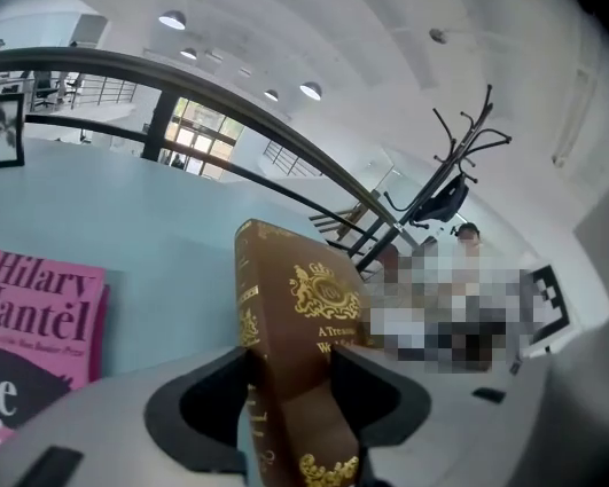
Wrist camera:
When the surface at <376, 142> and the surface at <198, 215> are compared by camera distance, the farther is the surface at <376, 142>.
A straight line from the surface at <198, 215> to the surface at <140, 282> would be 20 centimetres long.
Relative to the camera, the surface at <140, 282> sits at a depth of 15 centimetres.
Between the surface at <252, 196> and the surface at <200, 307>, the one that comes first in depth is the surface at <200, 307>.
